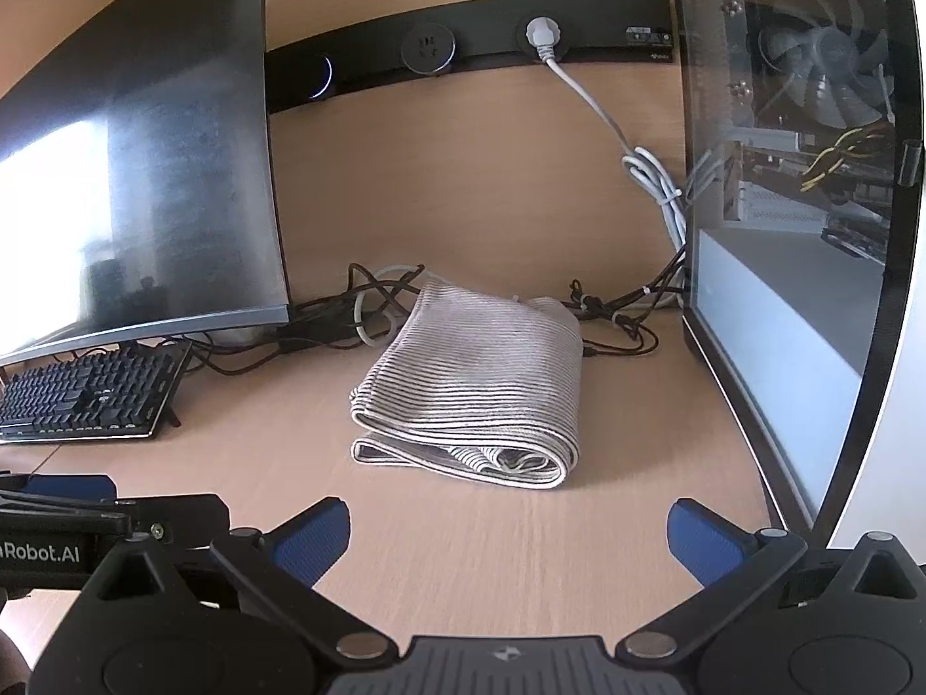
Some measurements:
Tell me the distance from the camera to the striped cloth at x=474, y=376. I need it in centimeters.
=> 35.6
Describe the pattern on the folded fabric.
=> It has thin dark stripes on a light background.
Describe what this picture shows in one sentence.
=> A black gripper with blue pads faces a folded cloth on a wooden desk, with a monitor and keyboard on the left, cables behind, and a computer case with a clear side panel on the right.
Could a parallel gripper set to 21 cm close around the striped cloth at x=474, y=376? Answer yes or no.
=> yes
